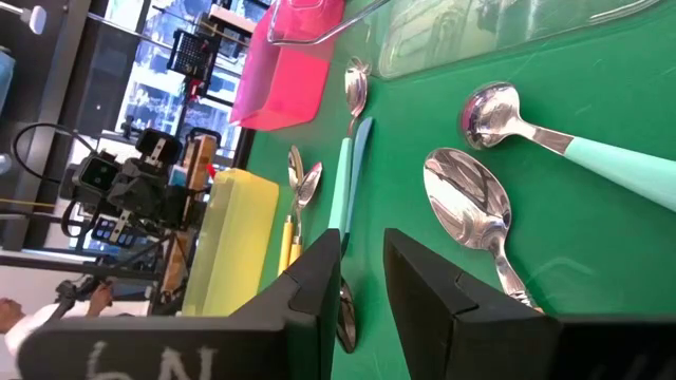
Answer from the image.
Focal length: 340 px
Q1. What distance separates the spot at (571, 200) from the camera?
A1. roughly 129 millimetres

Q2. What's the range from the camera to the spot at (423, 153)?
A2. roughly 203 millimetres

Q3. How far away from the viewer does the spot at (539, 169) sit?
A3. roughly 143 millimetres

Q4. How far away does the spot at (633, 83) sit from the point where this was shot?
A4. roughly 121 millimetres

